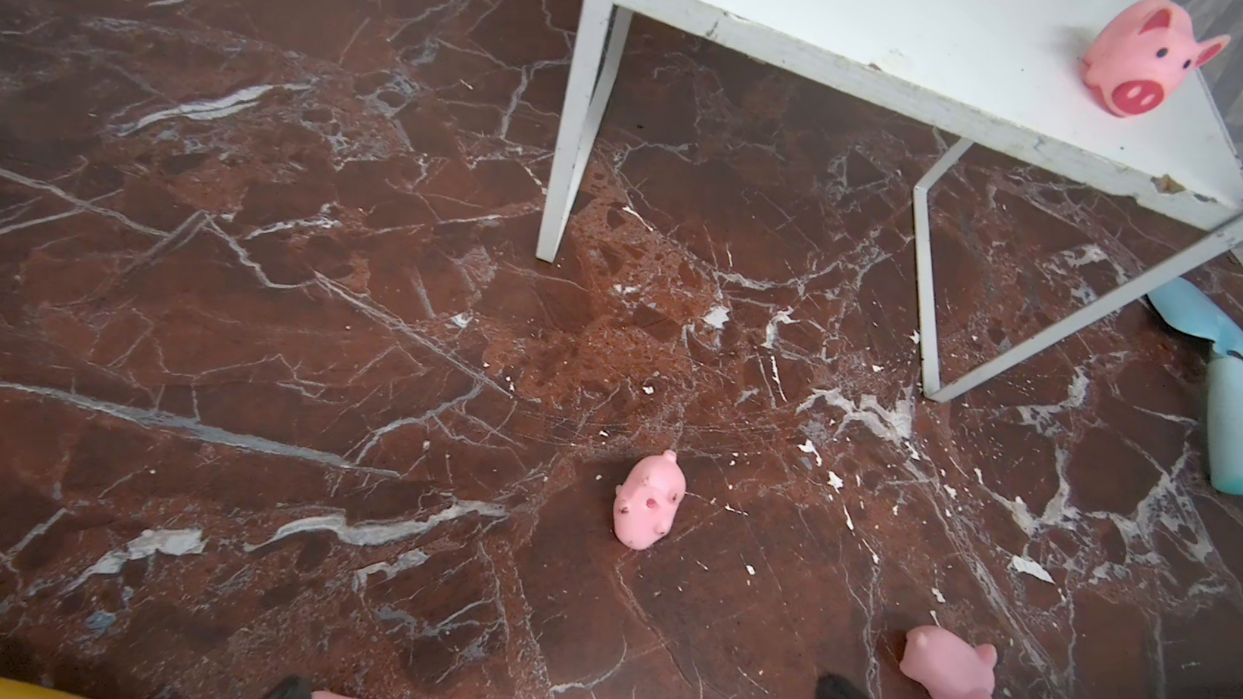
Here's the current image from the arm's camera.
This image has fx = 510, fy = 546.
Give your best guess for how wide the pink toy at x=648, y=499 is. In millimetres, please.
~31 mm
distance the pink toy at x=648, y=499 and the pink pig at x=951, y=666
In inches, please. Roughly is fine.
~7 in
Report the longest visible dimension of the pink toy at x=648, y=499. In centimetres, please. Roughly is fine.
~5 cm
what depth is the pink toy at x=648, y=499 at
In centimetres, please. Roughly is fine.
~26 cm
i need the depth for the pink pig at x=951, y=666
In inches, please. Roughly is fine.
~10 in
